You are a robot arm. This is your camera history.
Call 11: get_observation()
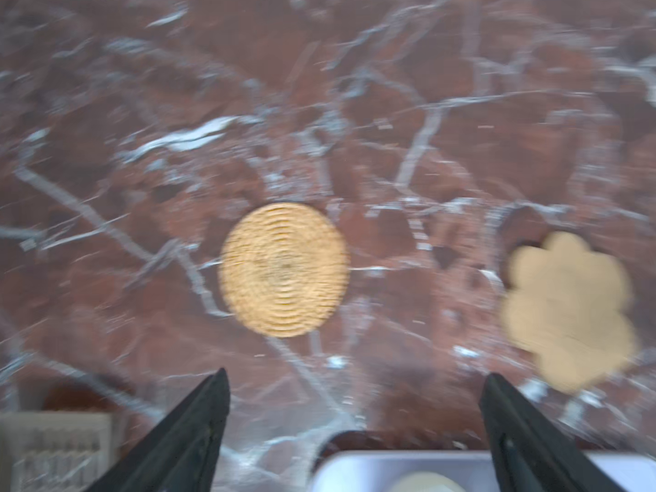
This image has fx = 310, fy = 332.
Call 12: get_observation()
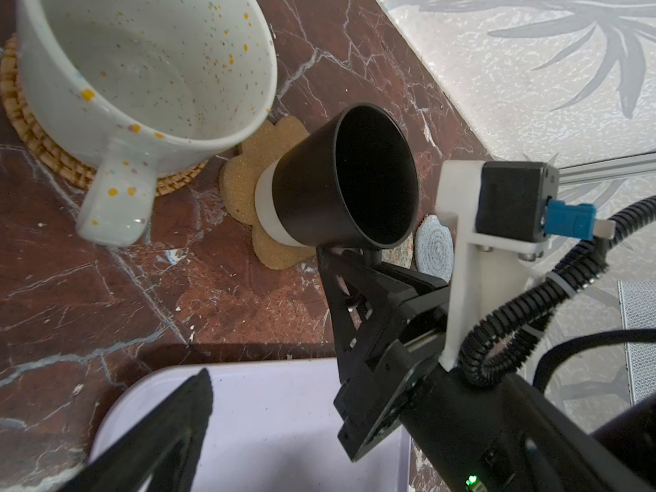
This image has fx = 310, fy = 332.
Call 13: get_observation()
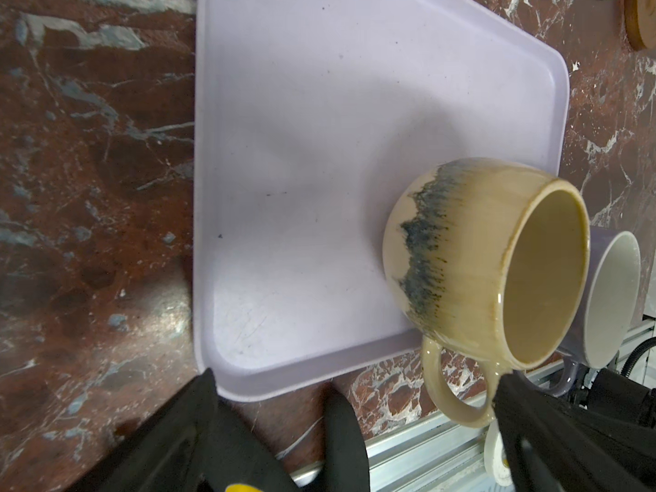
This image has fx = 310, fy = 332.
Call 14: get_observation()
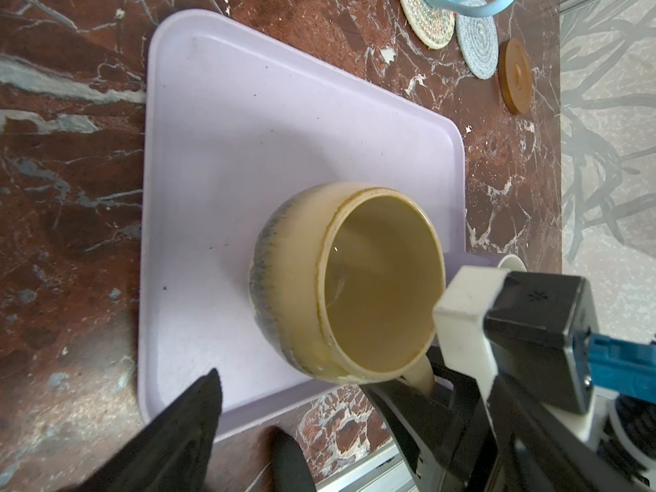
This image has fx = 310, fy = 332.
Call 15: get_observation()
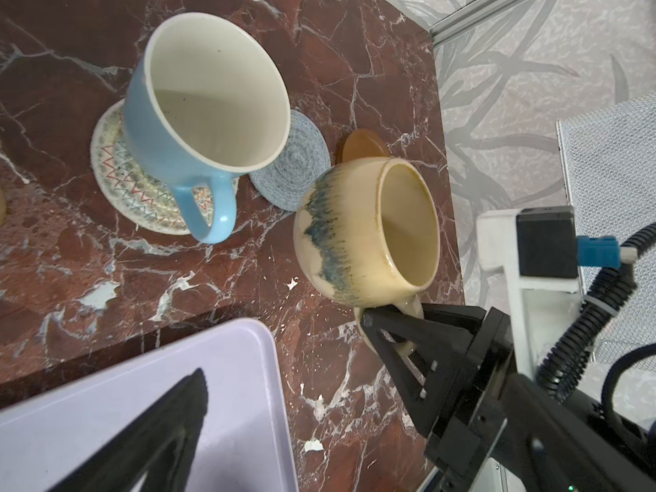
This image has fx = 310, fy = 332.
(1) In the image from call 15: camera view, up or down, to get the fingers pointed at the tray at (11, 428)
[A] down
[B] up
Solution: A
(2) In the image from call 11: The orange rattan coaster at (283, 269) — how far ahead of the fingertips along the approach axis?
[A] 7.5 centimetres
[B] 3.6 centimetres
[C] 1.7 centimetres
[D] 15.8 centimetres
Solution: D
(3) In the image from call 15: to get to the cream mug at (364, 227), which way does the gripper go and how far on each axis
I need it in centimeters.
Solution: right: 0.7 centimetres; up: 0.2 centimetres; forward: 9.6 centimetres
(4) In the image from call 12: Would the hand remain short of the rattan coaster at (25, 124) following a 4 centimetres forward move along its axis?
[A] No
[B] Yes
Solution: B
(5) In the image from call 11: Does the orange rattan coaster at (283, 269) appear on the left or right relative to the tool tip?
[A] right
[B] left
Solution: B
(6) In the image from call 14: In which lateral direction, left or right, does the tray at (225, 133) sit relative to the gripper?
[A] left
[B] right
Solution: A
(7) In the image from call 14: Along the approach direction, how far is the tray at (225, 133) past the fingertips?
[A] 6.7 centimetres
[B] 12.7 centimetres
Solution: B
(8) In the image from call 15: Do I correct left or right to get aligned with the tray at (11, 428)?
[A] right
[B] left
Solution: B
